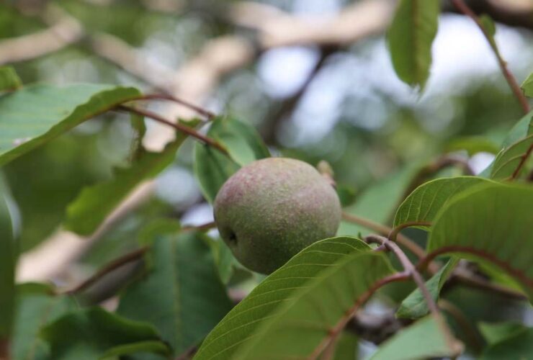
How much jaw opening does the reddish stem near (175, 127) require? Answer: 0.002 m
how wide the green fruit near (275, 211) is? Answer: 0.041 m
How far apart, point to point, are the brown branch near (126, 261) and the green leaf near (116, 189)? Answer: 0.031 m
